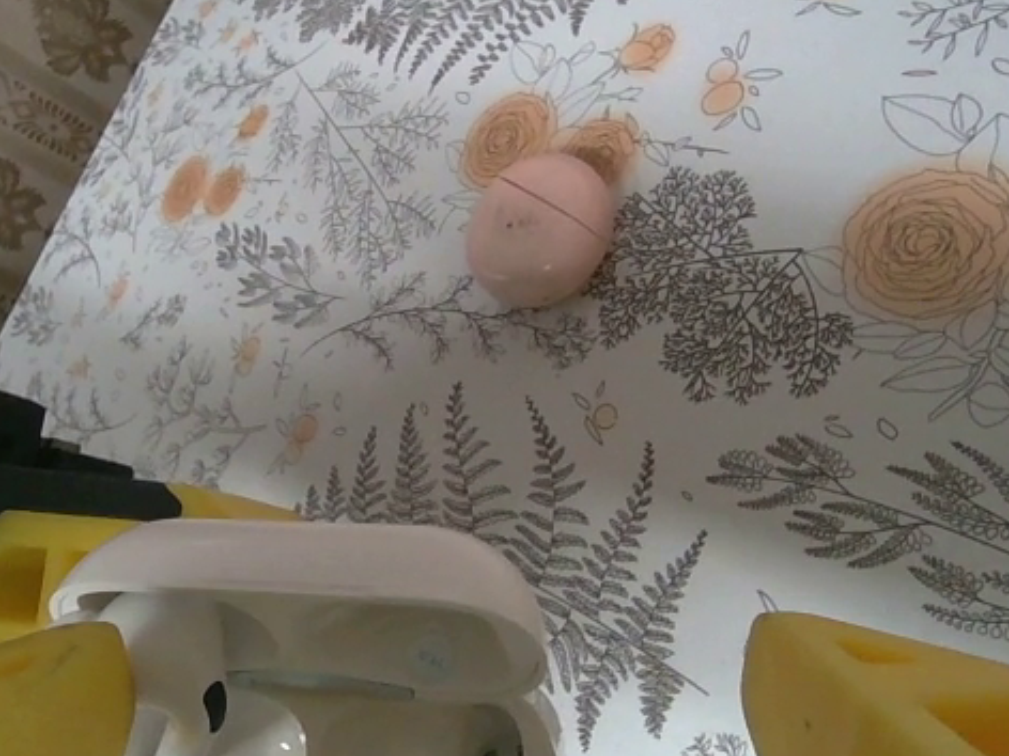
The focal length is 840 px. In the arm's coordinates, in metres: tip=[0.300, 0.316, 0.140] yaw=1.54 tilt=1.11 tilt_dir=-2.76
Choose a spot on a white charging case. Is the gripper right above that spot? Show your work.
White charging case: pixel (326, 628)
Going straight down, the gripper lands at: (438, 656)
Gap right in the picture: about -0.011 m
Gap up in the picture: about 0.004 m
Picture right, in the arm's axes = (cos(yaw), sin(yaw)) = (cos(1.54), sin(1.54)) = (0.031, 1.000)
Picture up, in the arm's axes = (-sin(yaw), cos(yaw)) = (-1.000, 0.031)
Move = gap right * picture right + gap up * picture up = -0.011 * (0.031, 1.000) + 0.004 * (-1.000, 0.031) = (-0.004, -0.011) m
Target = tip + move = (0.300, 0.316) + (-0.004, -0.011) = (0.296, 0.305) m
Length of the move = sqrt((-0.004)^2 + (-0.011)^2) = 0.012 m
Lined up (within 0.02 m)? 0.012 < 0.02, so yes
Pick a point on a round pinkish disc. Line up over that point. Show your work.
Round pinkish disc: pixel (539, 227)
Going straight down, the gripper lands at: (438, 656)
Gap right in the picture: about -0.036 m (measured in the arm's xy plane; from this camera angle, the point appears right of the landing spot)
Gap up in the picture: about 0.137 m
Picture right, in the arm's axes = (cos(yaw), sin(yaw)) = (cos(1.54), sin(1.54)) = (0.031, 1.000)
Picture up, in the arm's axes = (-sin(yaw), cos(yaw)) = (-1.000, 0.031)
Move = gap right * picture right + gap up * picture up = -0.036 * (0.031, 1.000) + 0.137 * (-1.000, 0.031) = (-0.138, -0.032) m
Target = tip + move = (0.300, 0.316) + (-0.138, -0.032) = (0.162, 0.284) m
Length of the move = sqrt((-0.138)^2 + (-0.032)^2) = 0.142 m
Lined up before moving (within 0.02 m)? 0.142 >= 0.02, so no
